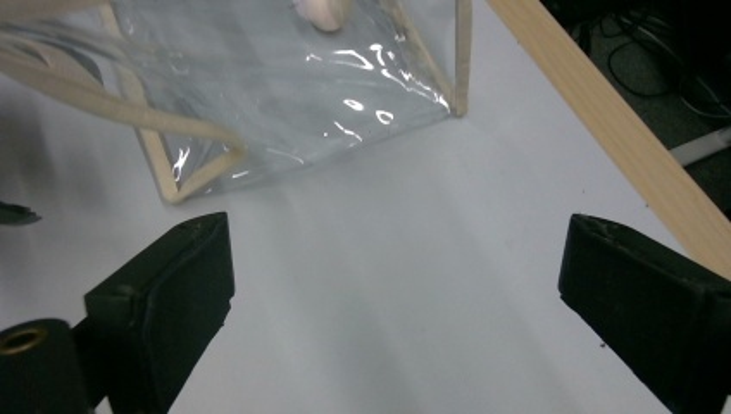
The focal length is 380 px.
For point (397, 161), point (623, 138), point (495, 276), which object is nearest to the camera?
point (495, 276)

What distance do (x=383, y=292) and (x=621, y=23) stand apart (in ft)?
5.910

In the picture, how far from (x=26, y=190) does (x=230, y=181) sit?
127mm

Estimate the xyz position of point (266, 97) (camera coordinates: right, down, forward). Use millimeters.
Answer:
(-80, -89, 304)

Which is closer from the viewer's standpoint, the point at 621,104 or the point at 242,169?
the point at 242,169

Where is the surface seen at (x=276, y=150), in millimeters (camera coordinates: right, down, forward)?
(-67, -42, 286)

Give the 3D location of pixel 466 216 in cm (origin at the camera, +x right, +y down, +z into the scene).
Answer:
(7.8, 0.8, 28.9)

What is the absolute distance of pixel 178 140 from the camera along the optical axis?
10.89 inches

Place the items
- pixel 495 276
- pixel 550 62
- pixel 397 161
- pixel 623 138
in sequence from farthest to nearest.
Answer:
pixel 550 62
pixel 623 138
pixel 397 161
pixel 495 276

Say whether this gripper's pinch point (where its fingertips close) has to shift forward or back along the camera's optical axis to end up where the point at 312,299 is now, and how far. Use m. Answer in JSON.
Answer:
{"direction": "forward", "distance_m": 0.132}

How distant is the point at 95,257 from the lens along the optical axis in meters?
0.233

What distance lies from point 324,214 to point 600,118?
31.1 centimetres

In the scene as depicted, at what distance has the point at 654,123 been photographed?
4.270ft

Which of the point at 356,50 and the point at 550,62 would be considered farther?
the point at 550,62

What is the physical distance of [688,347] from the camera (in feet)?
0.207

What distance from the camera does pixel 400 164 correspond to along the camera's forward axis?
298 mm

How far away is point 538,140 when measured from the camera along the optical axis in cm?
33.3

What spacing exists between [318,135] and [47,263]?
19.5 centimetres

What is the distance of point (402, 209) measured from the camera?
282 mm

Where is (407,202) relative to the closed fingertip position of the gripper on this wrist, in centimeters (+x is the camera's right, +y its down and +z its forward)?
(2.4, -0.9, 17.3)

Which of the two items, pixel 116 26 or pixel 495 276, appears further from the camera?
pixel 116 26

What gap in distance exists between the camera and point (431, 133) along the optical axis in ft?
1.039

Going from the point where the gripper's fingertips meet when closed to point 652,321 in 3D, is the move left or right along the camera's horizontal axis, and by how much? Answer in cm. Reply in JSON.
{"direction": "right", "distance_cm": 4.5}

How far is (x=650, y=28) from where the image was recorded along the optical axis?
4.905 ft

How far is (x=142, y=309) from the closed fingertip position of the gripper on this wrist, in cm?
7.0

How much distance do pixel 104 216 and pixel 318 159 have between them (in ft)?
0.487

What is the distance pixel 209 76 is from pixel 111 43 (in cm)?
8.0
